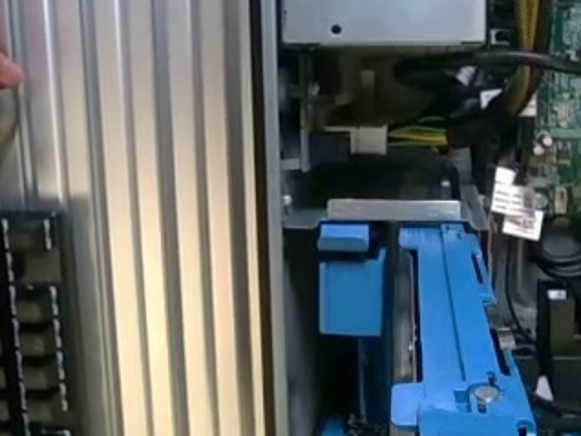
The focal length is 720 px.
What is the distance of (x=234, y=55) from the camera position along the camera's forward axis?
1.308 ft

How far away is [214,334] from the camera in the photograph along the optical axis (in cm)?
43.3

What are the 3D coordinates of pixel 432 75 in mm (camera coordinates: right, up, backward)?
(69, 69, -342)

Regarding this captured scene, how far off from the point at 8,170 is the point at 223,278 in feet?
0.457

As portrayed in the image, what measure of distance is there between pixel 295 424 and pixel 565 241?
17.4cm

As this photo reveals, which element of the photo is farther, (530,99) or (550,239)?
(550,239)

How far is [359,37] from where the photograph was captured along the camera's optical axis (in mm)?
219

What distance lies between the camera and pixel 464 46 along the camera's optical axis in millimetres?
230

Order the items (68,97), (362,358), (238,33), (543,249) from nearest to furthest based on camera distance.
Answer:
(362,358) < (543,249) < (238,33) < (68,97)

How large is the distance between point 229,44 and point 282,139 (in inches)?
6.90

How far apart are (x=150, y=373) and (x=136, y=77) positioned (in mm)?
174

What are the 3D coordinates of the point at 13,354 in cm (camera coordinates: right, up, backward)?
(-15.1, -7.5, -42.6)

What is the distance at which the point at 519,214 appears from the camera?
1.005 ft

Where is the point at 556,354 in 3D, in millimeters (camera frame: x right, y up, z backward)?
(114, -59, -299)

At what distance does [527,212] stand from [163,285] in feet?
0.726

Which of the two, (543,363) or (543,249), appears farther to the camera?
(543,249)

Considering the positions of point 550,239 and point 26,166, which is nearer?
point 550,239

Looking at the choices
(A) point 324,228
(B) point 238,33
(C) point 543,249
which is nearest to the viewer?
(A) point 324,228

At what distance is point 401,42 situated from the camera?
21.7 centimetres

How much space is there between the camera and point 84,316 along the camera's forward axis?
44.6 cm

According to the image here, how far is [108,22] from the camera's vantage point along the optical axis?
410 millimetres

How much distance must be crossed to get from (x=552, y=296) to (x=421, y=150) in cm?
8.5

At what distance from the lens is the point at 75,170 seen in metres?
0.431
